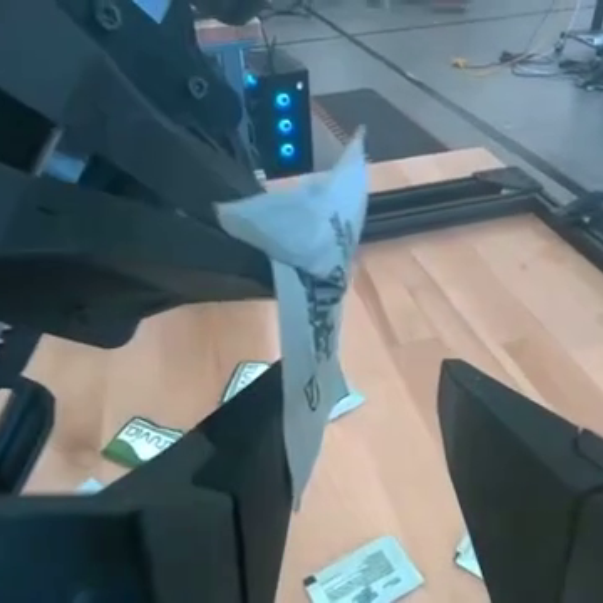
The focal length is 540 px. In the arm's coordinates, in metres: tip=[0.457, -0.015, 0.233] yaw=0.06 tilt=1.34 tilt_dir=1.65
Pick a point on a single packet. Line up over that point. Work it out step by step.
Single packet: at (312, 285)
Going straight down, the gripper lands: below the image
Offset right in the image ≈ -0.010 m
Offset up in the image ≈ -0.004 m
Image right, in the arm's axes = (cos(yaw), sin(yaw)) = (cos(0.06), sin(0.06)) = (0.998, 0.060)
Image up, in the arm's axes = (-sin(yaw), cos(yaw)) = (-0.060, 0.998)
Move = offset right · image right + offset up · image up = -0.010 · (0.998, 0.060) + (-0.004) · (-0.060, 0.998) = (-0.010, -0.005) m
Target = tip + move = (0.457, -0.015) + (-0.010, -0.005) = (0.447, -0.020) m
Distance to move = √((-0.010)² + (-0.005)²) = 0.011 m
Lined up before moving (within 0.02 m)? 0.011 < 0.02, so yes
